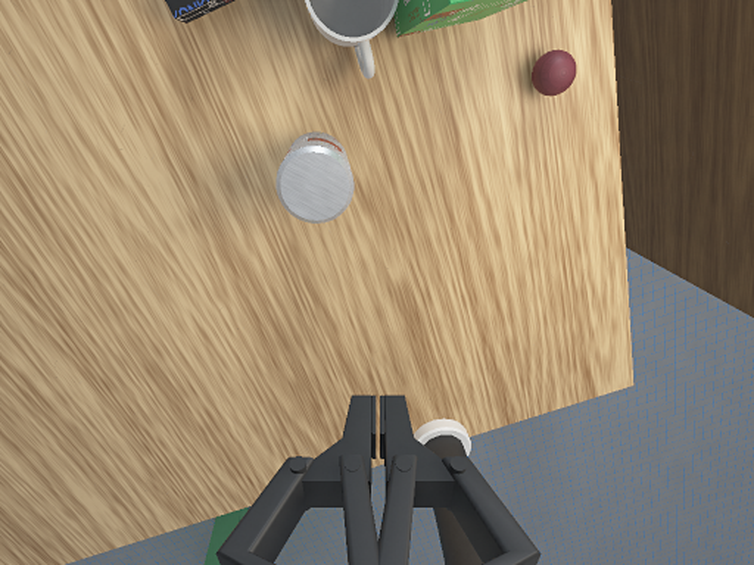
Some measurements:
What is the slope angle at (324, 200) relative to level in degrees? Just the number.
0
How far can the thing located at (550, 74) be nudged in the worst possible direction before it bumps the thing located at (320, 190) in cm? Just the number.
20.6
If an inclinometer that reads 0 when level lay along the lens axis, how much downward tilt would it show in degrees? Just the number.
65
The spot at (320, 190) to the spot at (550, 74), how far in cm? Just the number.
25.9
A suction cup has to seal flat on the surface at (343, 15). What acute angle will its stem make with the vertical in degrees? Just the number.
0
